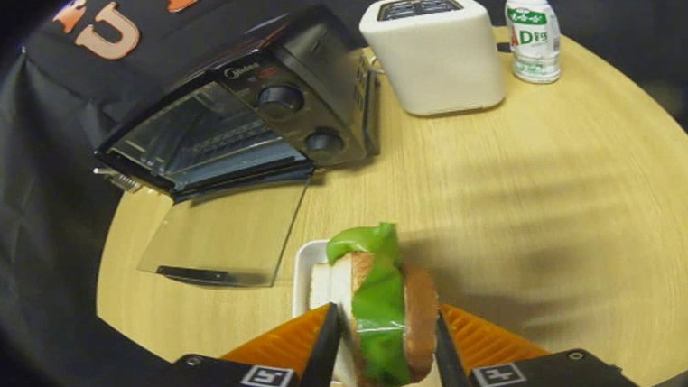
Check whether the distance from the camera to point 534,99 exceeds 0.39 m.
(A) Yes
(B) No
(B) No
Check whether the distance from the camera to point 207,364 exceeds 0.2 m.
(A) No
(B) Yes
(A) No
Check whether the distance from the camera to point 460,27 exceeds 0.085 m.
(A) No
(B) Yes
(B) Yes
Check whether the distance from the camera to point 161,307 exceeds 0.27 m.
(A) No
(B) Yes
(B) Yes
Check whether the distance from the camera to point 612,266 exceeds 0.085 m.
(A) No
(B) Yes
(B) Yes
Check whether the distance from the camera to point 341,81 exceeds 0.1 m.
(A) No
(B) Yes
(B) Yes
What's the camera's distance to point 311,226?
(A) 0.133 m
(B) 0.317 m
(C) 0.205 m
(B) 0.317 m
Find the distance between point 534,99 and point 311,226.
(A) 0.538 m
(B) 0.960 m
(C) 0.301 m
(C) 0.301 m
